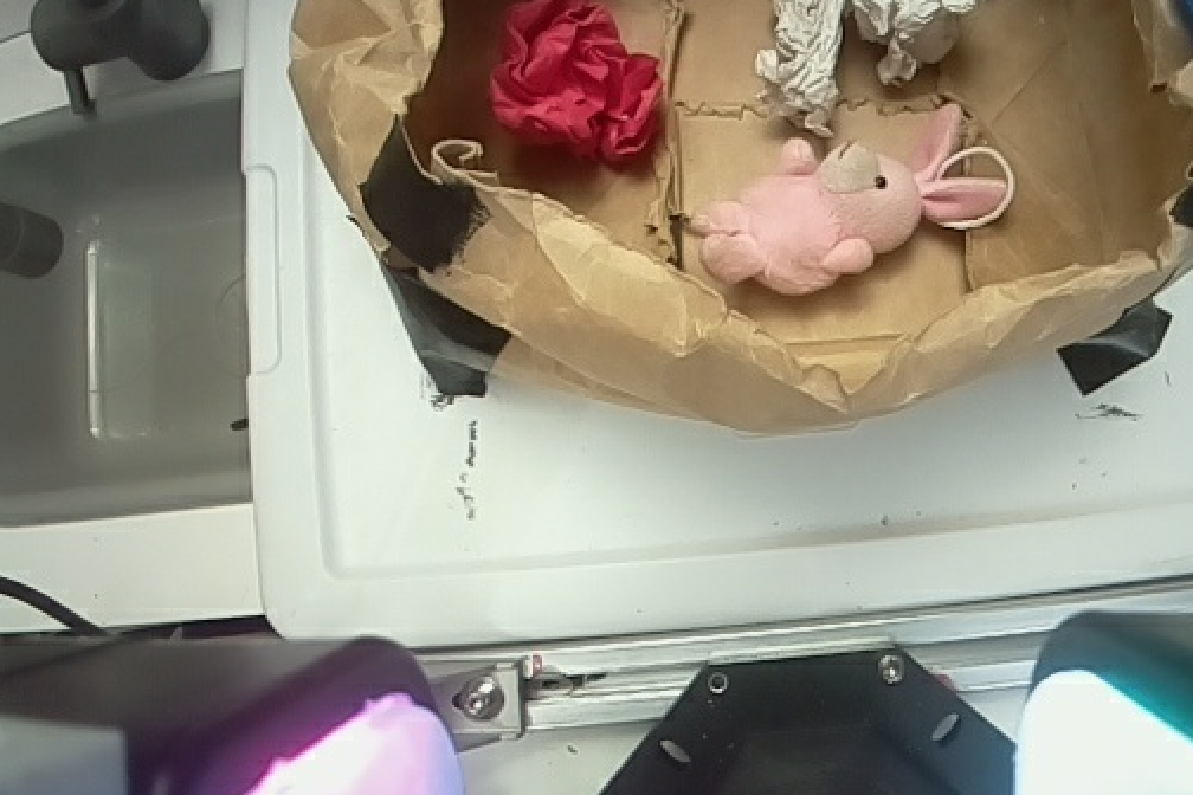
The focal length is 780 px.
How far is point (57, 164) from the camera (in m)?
0.341
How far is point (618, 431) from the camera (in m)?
0.290
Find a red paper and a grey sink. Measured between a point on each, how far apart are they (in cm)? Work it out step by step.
Red paper: pixel (576, 72), depth ≈ 26.5 cm
Grey sink: pixel (112, 341), depth ≈ 34.3 cm
Difference in the image plane ≈ 24.5 cm
Depth difference = 34.3 − 26.5 = 7.8 cm
Distance = √(difference in the image plane² + depth difference²) = √(24.5² + 7.8²) = 25.7 cm
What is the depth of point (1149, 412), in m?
0.284
